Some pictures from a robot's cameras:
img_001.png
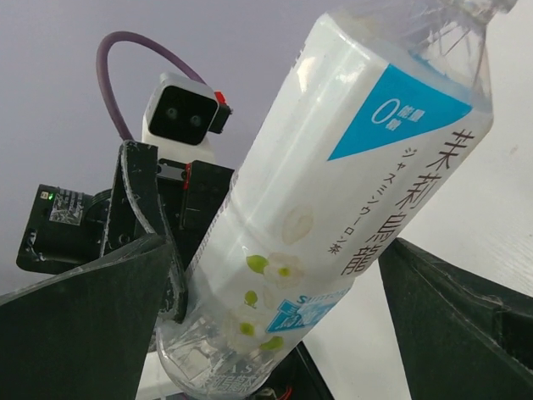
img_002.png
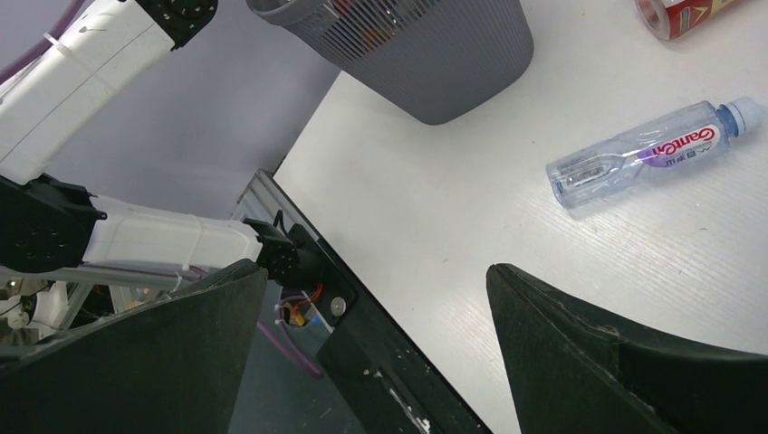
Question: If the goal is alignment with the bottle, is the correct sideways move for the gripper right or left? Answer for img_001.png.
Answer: right

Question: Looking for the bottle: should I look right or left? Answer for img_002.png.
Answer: right

